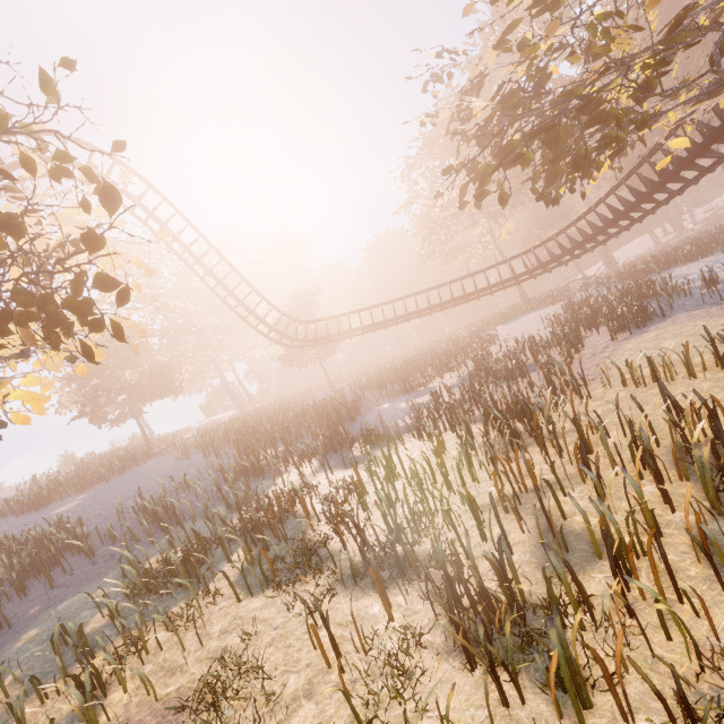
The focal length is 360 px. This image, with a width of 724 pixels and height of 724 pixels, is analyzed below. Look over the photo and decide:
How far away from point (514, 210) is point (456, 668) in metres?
44.1

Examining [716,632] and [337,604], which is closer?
[716,632]

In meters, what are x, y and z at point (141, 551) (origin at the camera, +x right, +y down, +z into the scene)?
(-7.05, 6.07, 11.59)

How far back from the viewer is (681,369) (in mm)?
10578

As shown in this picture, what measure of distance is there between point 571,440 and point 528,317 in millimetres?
29769

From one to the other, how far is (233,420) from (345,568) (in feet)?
104

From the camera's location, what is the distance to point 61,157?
4805 mm

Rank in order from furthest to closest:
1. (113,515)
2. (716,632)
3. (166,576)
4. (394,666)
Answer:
(113,515), (166,576), (394,666), (716,632)

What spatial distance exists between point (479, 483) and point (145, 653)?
7.95 metres

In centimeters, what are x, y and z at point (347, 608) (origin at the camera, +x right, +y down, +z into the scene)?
(-26, 444, 653)

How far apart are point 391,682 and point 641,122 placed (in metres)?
12.8

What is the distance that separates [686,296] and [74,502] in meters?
37.3

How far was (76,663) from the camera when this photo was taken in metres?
7.71

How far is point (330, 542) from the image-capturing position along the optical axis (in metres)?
8.88

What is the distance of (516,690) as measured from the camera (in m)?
3.96

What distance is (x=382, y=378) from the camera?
31031 millimetres

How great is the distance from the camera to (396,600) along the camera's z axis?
6.26 meters

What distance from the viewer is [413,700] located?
14.7 ft

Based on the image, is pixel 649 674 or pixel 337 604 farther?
pixel 337 604

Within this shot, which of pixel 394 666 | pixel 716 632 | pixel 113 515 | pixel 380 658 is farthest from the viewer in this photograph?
pixel 113 515

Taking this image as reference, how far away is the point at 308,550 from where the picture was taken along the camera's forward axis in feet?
28.1

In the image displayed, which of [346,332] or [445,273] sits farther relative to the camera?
[445,273]

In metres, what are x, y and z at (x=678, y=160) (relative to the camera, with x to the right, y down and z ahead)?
(12.38, -7.91, 14.17)
